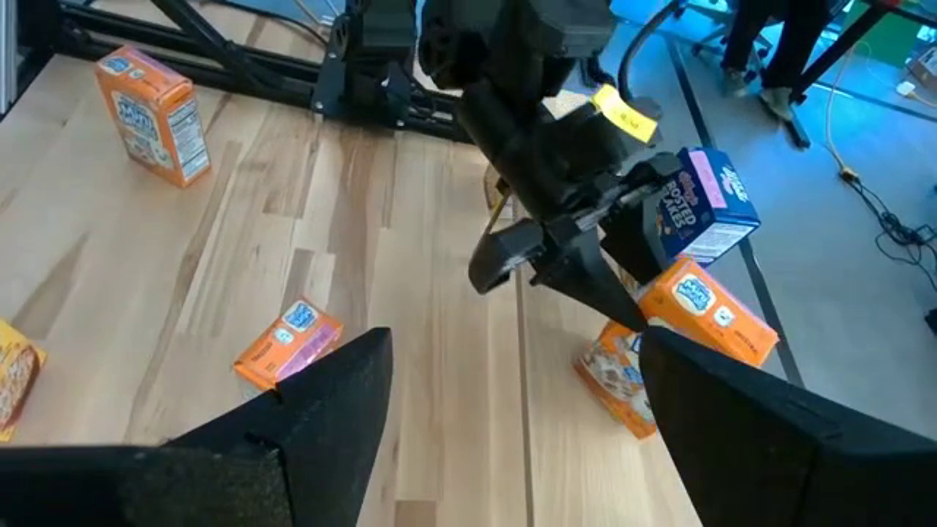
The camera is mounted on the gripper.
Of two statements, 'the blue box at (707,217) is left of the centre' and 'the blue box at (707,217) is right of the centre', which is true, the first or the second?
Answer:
the second
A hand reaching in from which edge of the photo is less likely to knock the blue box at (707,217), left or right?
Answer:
left
